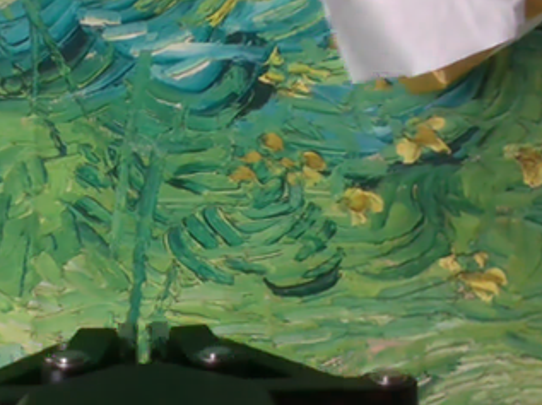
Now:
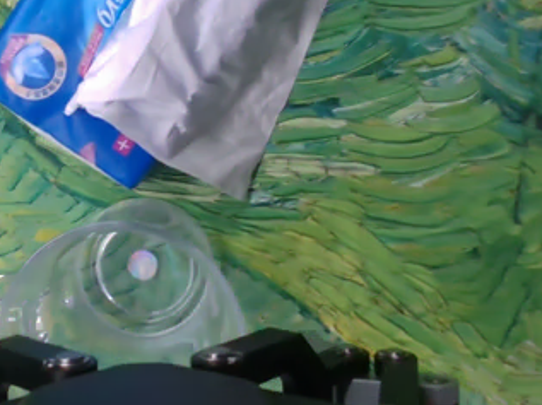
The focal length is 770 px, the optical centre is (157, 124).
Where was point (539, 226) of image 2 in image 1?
[17, 178]
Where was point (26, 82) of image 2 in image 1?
out of view
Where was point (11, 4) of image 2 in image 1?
out of view
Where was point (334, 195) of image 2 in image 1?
out of view
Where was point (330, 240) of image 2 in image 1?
out of view
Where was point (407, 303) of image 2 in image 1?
out of view
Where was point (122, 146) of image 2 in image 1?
out of view
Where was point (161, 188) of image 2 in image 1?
out of view
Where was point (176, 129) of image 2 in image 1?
out of view
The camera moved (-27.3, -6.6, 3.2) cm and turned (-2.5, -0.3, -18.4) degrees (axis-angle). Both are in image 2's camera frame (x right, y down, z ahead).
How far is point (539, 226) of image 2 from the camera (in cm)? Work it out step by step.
Same point in image 1: (17, 178)
Lens distortion: small
Without the rotation = (17, 178) rotated by (2.5, 0.3, 18.4) degrees = (17, 99)
Shift in x = 17 - 539 = -522 px
Pixels from centre = 17 - 157 = -140 px
Depth = (focal length × move right - pixels from centre × move ahead) / shift = (770 × (-27.3) - (-140) × 3.2) / (-522) = (-21021 - (-448)) / (-522) = -20573 / (-522) = 39.4 cm
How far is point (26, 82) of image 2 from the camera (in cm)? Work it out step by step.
Same point in image 1: out of view, so can't triangulate
Depth ≈ 36.0 cm
